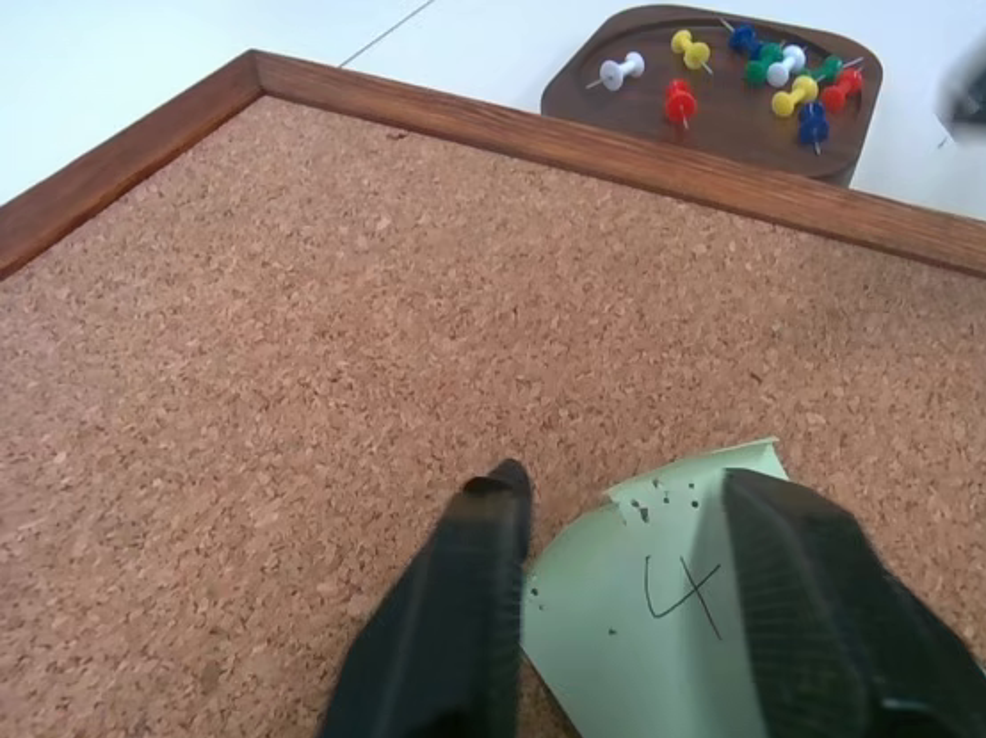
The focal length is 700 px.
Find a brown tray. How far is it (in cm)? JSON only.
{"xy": [737, 125], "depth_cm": 18.5}
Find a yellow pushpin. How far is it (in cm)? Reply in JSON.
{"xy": [805, 89], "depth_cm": 19.1}
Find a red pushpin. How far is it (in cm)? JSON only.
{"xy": [848, 84], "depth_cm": 19.4}
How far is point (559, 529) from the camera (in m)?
0.115
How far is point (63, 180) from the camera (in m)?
0.157
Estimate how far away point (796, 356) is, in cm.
13.1
